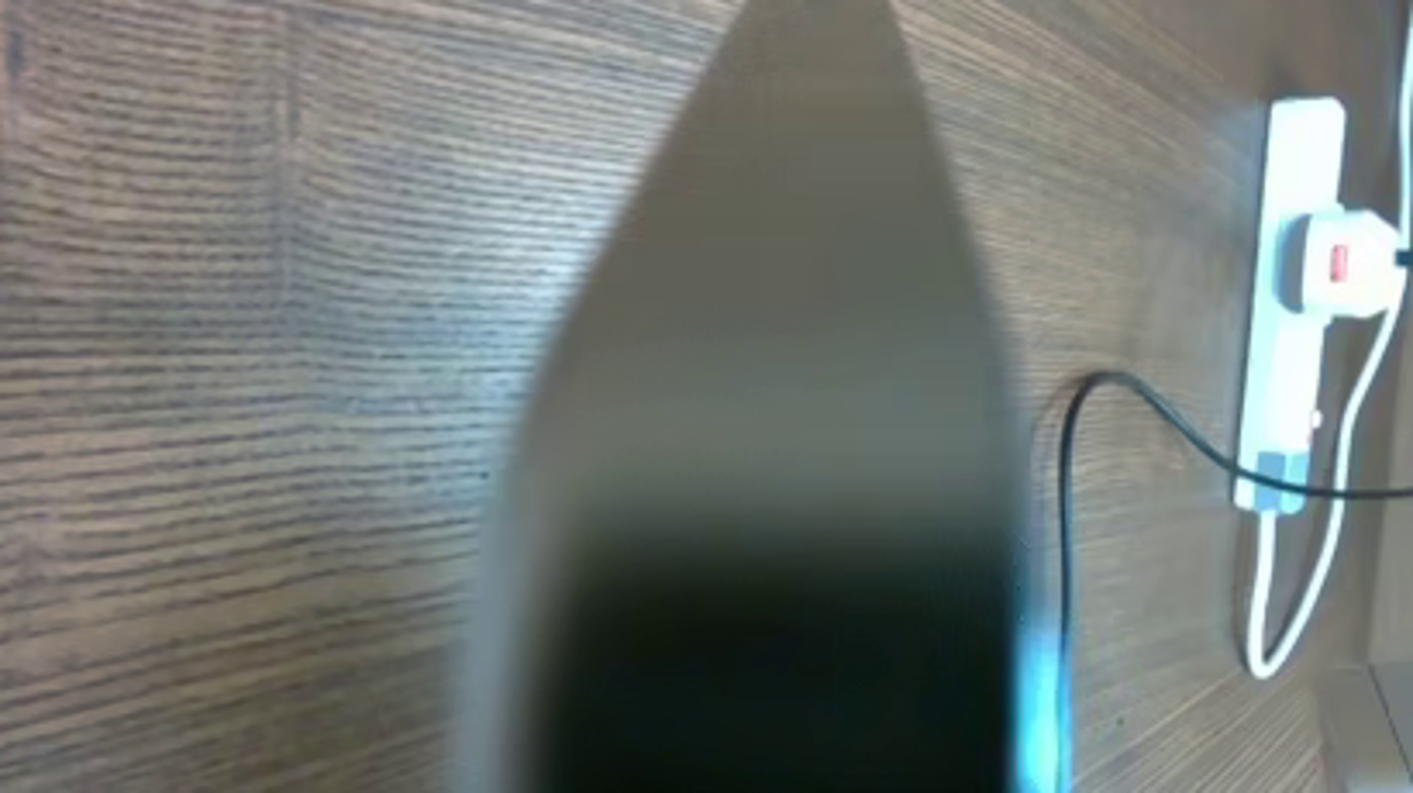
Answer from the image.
<question>Please work out how wide the plug is. [m] Round it.</question>
<answer>The plug: about 0.04 m.</answer>
<question>How far from the camera would you say the plug is (m)? Round it.</question>
<answer>I'd estimate 0.51 m.</answer>
